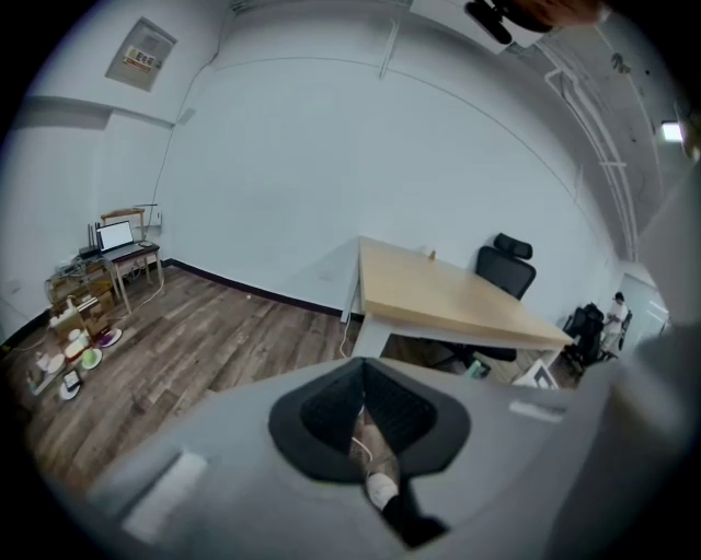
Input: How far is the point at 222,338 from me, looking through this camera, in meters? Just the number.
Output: 0.843
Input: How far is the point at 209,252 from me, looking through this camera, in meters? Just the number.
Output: 1.202
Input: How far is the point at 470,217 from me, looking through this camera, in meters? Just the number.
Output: 1.152
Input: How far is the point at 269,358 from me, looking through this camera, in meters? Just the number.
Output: 0.863
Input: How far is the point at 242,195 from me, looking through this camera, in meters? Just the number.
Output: 1.059
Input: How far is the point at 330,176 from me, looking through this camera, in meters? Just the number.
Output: 1.052
